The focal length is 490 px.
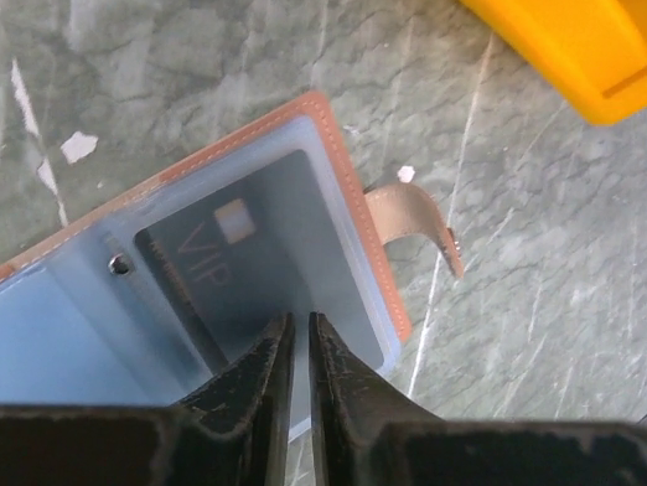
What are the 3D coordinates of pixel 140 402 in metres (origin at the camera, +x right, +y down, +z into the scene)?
(-0.053, 0.046, 0.137)

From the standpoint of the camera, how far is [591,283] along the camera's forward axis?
0.897ft

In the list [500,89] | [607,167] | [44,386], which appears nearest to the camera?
[44,386]

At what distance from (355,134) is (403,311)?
74 millimetres

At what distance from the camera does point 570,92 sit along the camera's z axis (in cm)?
17.8

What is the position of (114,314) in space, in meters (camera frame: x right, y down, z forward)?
(-0.057, 0.019, 0.129)

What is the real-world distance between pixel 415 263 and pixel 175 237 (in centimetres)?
10.4

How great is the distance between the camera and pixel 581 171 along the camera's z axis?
9.65 inches

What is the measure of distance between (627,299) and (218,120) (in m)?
0.28

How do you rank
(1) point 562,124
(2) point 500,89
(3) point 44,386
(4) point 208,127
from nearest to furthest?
(3) point 44,386 → (4) point 208,127 → (2) point 500,89 → (1) point 562,124

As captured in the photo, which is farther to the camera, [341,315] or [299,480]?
[299,480]

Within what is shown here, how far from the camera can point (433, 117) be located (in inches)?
7.32

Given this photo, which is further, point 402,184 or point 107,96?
point 402,184

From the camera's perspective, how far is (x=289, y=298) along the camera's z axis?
149 mm

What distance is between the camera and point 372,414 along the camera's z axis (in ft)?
0.24

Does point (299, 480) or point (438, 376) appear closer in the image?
point (299, 480)

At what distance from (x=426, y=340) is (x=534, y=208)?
8.2cm

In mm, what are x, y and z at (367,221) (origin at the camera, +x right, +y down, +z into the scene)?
(15, -7, 171)

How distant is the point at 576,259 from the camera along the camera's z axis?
10.23 inches

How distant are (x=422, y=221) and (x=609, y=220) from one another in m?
0.15

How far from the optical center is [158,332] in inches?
5.36

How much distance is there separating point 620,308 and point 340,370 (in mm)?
266

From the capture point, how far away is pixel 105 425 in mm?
32
